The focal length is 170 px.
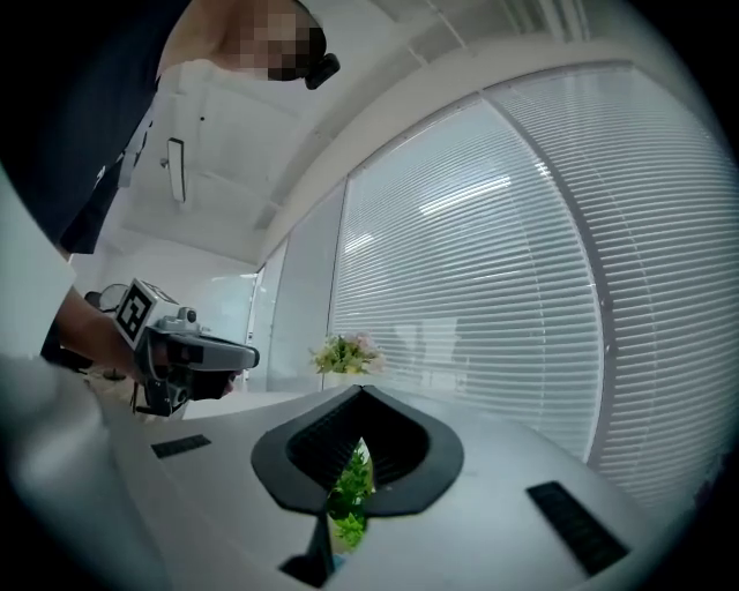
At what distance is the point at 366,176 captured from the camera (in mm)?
1044

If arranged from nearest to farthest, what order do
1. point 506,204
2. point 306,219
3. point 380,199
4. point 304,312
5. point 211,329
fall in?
point 506,204 → point 380,199 → point 304,312 → point 306,219 → point 211,329

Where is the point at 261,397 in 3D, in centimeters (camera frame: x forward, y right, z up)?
(69.2, -51.8, -49.5)

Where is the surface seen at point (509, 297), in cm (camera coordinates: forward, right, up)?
(40.0, 38.1, -0.6)

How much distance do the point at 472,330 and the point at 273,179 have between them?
316.8 cm

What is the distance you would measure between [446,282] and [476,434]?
18.40 inches

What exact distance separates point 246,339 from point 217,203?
2.628 m

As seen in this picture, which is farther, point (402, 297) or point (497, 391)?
point (402, 297)

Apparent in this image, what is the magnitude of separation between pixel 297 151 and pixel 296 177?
1.501ft

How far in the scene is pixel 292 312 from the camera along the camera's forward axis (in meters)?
1.358

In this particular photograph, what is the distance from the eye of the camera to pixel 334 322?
0.917 metres

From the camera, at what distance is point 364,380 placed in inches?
27.08

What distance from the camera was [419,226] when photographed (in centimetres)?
66.4

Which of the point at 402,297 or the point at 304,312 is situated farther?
the point at 304,312

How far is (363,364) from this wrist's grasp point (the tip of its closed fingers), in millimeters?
471

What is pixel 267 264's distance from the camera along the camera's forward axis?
2.641 m

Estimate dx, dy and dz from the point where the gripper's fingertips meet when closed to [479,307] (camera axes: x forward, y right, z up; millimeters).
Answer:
(348, 325, 16)

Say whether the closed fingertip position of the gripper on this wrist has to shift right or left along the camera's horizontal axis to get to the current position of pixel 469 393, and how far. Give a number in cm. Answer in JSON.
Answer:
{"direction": "right", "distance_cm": 28.8}

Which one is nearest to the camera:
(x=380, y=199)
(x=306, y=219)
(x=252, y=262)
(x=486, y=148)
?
(x=486, y=148)

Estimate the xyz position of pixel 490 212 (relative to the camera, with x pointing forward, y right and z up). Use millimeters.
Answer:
(472, 393, 267)

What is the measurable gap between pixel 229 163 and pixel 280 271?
1.908 meters

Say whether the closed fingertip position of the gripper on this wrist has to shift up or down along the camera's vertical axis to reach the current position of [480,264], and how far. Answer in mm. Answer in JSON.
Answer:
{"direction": "up", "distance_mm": 144}

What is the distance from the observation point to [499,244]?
1.449ft

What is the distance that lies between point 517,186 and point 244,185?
3.398m

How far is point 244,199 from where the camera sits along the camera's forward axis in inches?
97.40

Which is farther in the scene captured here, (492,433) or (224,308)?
(224,308)

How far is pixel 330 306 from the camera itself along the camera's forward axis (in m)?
0.976
